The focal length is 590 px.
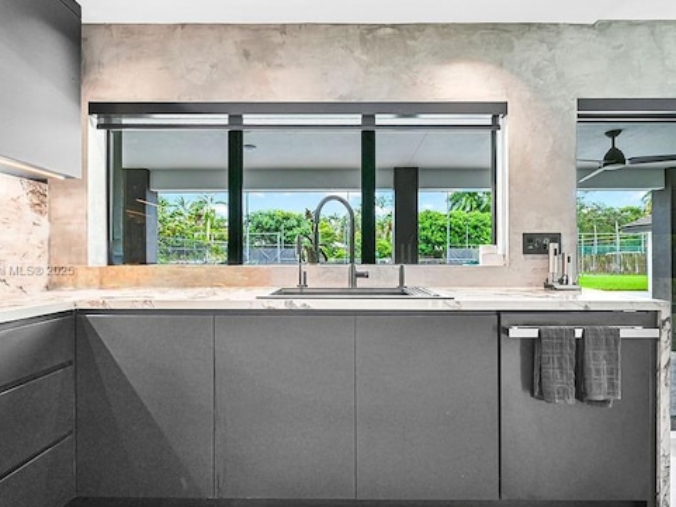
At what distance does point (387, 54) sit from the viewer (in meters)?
3.24

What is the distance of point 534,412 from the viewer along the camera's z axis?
7.73 feet

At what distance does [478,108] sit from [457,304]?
4.49 ft

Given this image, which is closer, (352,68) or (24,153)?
(24,153)

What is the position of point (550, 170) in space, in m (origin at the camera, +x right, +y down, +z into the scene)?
(1.17, -0.45, 3.23)

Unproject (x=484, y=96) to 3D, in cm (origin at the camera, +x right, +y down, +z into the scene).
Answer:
(80, -86, 325)

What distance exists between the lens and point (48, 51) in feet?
8.96

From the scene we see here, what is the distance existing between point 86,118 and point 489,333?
244 centimetres

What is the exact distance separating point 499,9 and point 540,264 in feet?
4.47

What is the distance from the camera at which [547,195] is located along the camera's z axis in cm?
323

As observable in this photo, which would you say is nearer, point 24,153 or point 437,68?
point 24,153

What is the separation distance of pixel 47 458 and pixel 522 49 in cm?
303

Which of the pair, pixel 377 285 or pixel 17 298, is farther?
pixel 377 285

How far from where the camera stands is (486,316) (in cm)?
237

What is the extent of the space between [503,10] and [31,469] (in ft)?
9.80

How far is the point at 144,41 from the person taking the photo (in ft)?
10.6

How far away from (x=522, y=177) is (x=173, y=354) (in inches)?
81.0

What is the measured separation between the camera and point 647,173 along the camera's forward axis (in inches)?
141

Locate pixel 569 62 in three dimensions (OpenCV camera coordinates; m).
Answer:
(1.29, -1.06, 3.28)

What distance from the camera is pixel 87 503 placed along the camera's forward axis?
244 cm

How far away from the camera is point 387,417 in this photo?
2371 mm
